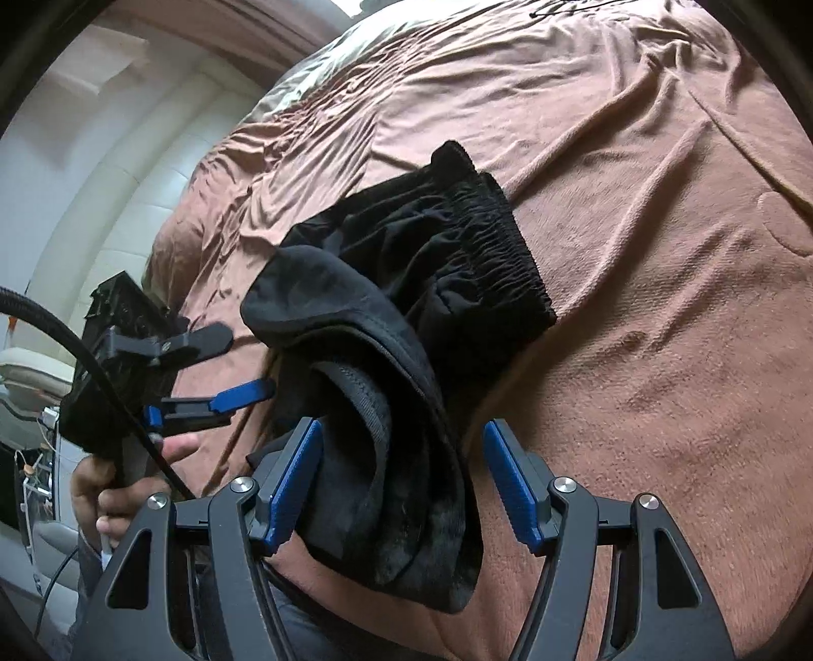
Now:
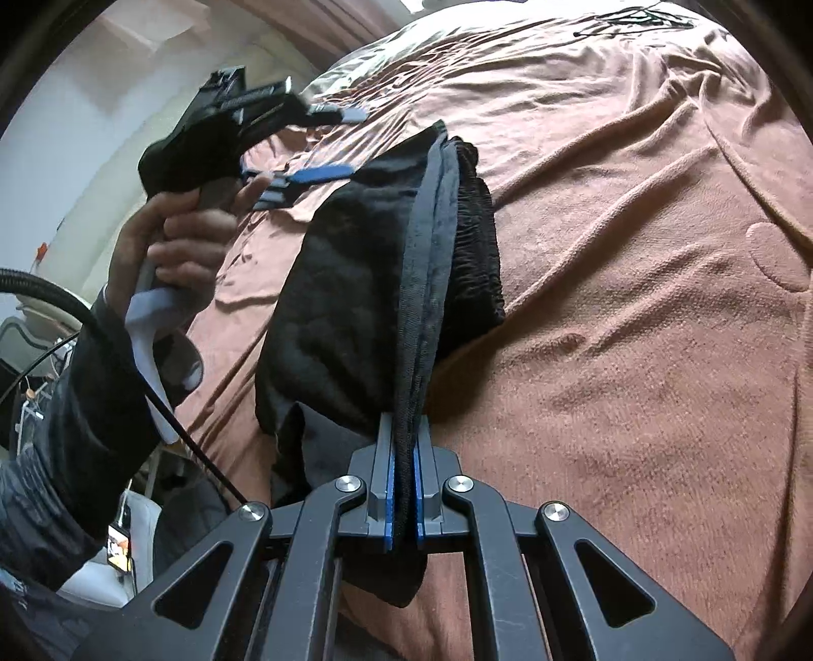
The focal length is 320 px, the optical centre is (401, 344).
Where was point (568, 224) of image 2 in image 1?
[597, 215]
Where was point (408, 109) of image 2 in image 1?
[374, 112]
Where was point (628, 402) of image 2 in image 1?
[697, 389]
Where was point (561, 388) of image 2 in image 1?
[634, 389]
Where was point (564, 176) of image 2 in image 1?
[575, 163]
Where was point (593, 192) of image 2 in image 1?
[611, 178]
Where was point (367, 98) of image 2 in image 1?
[322, 107]
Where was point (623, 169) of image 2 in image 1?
[632, 151]
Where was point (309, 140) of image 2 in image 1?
[268, 160]
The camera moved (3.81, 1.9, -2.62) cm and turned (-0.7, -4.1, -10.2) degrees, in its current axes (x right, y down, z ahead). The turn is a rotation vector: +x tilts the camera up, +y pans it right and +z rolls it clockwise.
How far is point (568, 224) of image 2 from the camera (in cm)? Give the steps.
Same point in image 1: (597, 215)
Lens distortion: too large to triangulate
Estimated depth ≈ 17.6 cm
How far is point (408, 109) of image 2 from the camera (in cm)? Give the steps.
Same point in image 1: (374, 112)
Lens distortion: too large to triangulate
Estimated depth ≈ 40.6 cm
